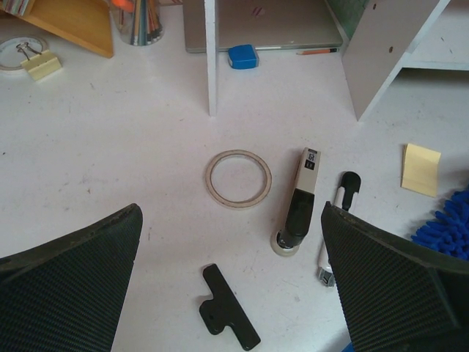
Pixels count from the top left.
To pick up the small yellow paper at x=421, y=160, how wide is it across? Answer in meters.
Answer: Looks like 0.054 meters.
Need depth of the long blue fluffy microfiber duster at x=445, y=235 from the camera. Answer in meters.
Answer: 0.357 meters.
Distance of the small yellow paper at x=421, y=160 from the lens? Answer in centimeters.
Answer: Approximately 43.7 centimeters.
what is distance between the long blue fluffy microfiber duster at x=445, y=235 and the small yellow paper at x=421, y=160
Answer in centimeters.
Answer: Looks like 12.8 centimeters.
